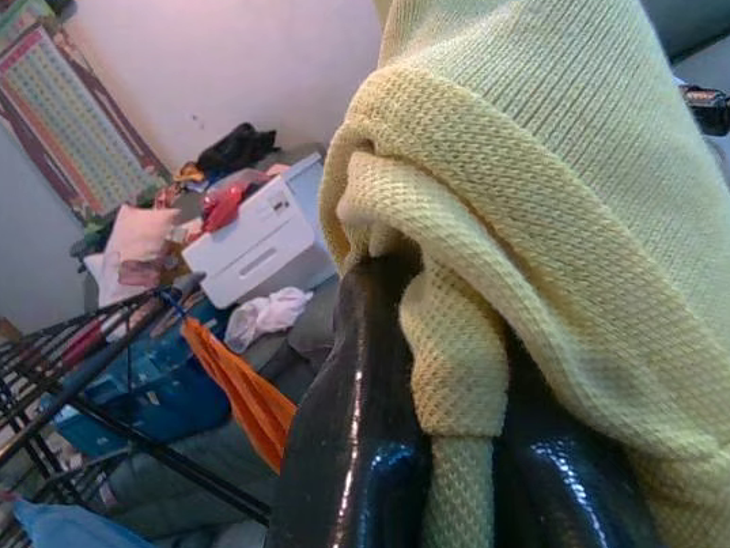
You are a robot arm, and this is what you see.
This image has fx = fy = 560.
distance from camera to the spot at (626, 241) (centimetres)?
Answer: 6.1
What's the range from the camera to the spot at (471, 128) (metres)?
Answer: 0.064
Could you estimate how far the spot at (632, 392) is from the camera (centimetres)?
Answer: 5.9
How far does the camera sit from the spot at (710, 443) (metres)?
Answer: 0.060
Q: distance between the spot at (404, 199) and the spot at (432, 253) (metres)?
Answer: 0.007
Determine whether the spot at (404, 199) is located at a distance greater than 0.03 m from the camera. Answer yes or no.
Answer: yes
